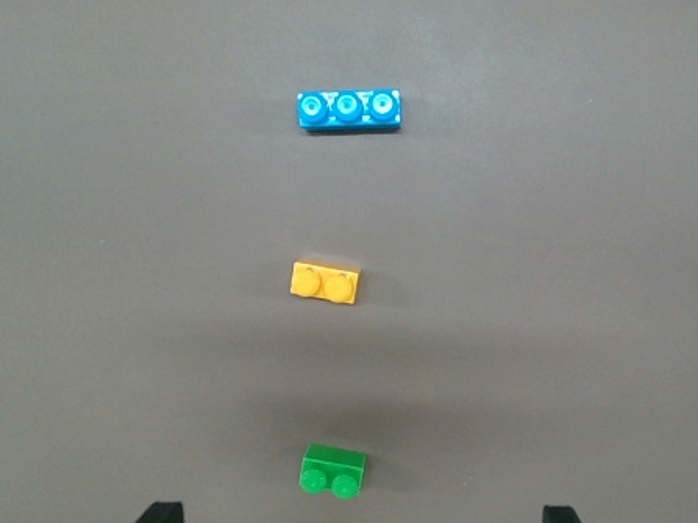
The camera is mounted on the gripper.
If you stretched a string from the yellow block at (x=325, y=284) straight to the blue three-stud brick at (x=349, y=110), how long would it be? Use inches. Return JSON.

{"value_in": 6.4}

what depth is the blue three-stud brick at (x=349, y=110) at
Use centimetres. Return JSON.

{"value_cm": 55.7}

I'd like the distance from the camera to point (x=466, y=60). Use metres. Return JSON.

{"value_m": 0.584}

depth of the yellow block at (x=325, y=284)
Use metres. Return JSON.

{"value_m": 0.580}

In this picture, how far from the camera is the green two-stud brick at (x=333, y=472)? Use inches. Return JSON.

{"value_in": 23.9}

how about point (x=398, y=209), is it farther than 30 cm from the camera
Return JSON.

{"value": true}

